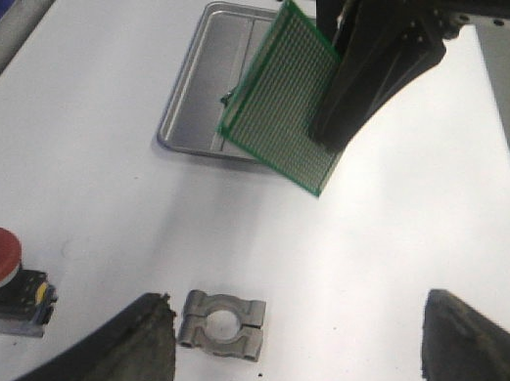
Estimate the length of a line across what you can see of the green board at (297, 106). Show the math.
Real size ≈ 5.7 cm
Endpoints: (265, 163), (331, 46)
Size in pixels = √((331 − 265)² + (163 − 46)²) = 134 px
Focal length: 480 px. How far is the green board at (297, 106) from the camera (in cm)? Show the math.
Depth = focal length × real size ÷ size in pixels = 480 × 5.7 ÷ 134 = 20.4 cm
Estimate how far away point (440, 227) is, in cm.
39.9
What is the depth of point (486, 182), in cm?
43.6
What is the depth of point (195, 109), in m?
0.448
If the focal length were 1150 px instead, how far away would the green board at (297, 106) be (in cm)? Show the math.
Depth = focal length × real size ÷ size in pixels = 1150 × 5.7 ÷ 134 = 48.9 cm
